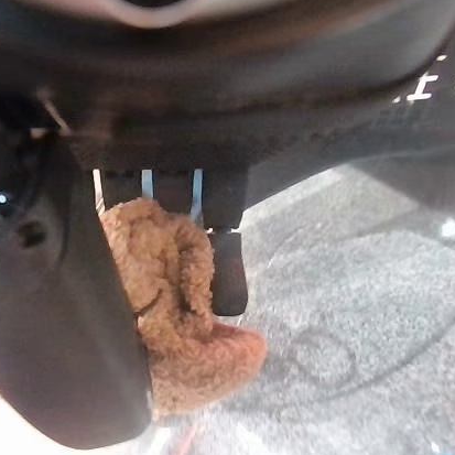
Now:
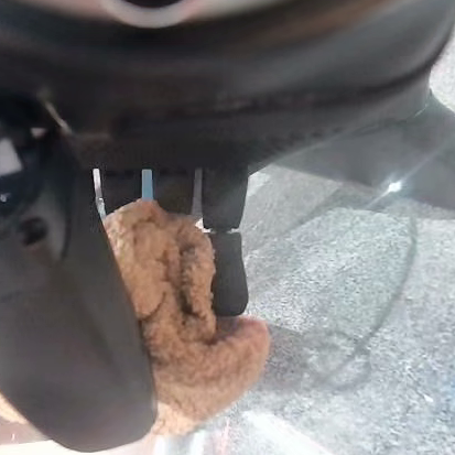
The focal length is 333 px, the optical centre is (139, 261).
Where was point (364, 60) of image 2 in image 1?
on the gripper
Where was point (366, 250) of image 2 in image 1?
[420, 282]
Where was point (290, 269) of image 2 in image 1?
[330, 279]
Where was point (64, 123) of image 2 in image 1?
on the gripper
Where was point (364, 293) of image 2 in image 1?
[402, 325]
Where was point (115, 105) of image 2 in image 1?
on the gripper
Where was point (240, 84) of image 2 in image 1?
on the gripper
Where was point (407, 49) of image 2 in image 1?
on the gripper
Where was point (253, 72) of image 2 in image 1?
on the gripper
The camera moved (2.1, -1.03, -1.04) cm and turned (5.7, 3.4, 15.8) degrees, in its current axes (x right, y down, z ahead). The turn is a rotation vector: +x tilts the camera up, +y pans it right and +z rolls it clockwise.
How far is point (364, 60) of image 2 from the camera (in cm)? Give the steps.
Same point in image 1: it moves with the camera, so can't triangulate
Depth ~ 4.6 cm
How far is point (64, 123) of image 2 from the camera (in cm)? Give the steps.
Same point in image 1: it moves with the camera, so can't triangulate
Depth ~ 5.2 cm
